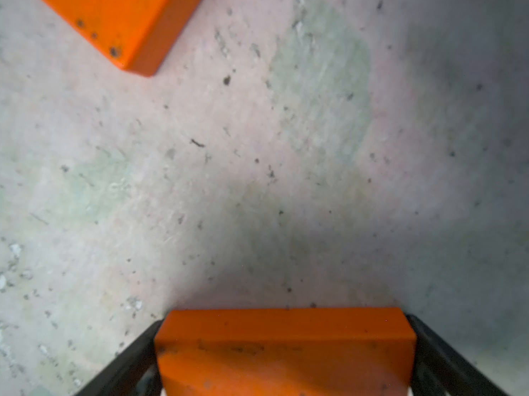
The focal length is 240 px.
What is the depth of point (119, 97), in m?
0.074
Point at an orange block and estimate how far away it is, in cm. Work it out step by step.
Position in the image: (302, 352)
Endpoints: (156, 352), (414, 352)
Size in pixels = 414 − 156 = 258 px
Real size ≈ 8.3 cm
Distance = focal length × real size / size in pixels = 240 × 8.3 / 258 = 7.7 cm
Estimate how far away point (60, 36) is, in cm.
7.0
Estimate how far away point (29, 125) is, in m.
0.077
